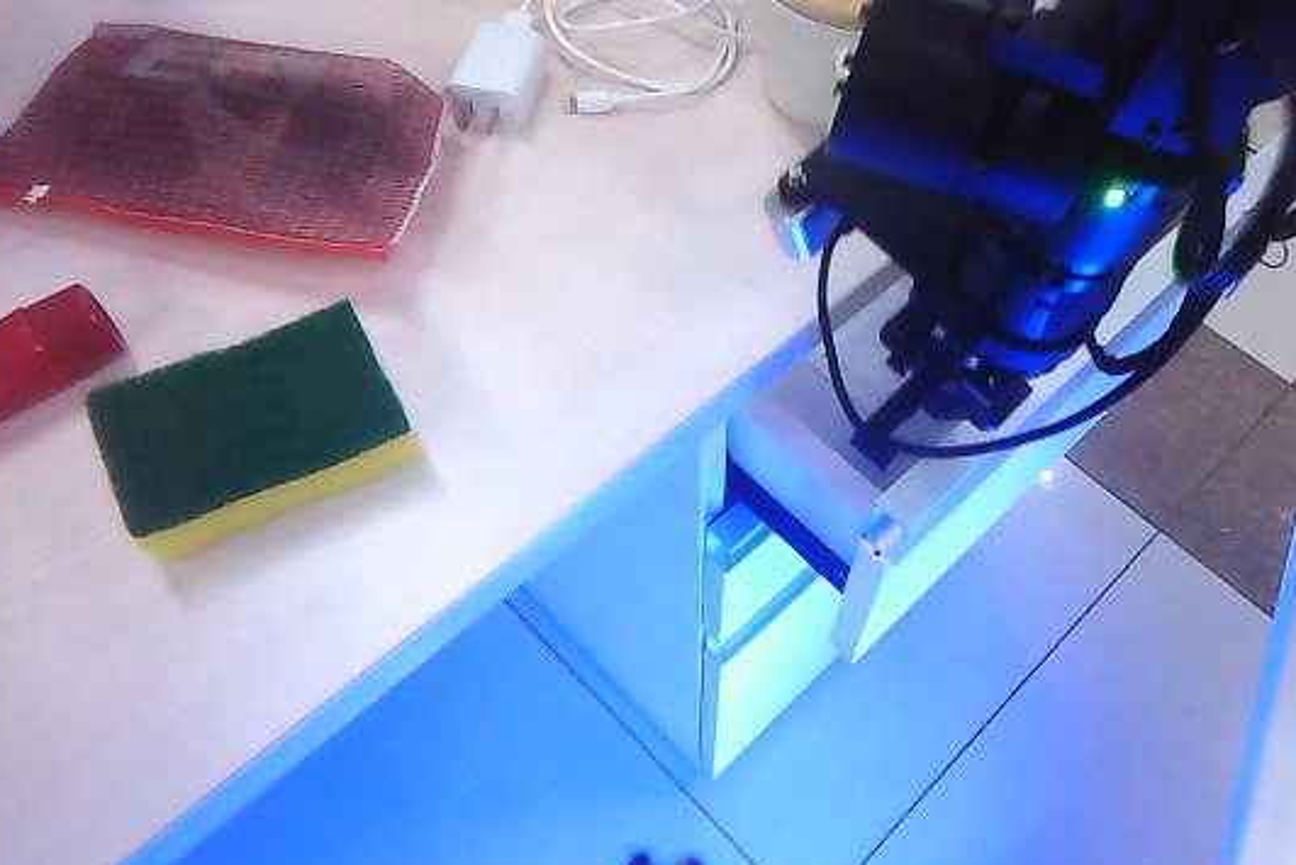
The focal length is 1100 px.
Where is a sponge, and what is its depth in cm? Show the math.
Pixel: (230, 439)
Endpoints: (224, 349), (281, 510)
Size in the image = √((281 - 224)² + (510 - 349)²) = 171 px
Real size ≈ 6.8 cm
Distance from the camera = focal length · real size / size in the image = 1100 · 6.8 / 171 = 43.7 cm
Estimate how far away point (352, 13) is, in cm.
58.3
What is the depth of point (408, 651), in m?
0.41
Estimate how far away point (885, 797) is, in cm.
118.4
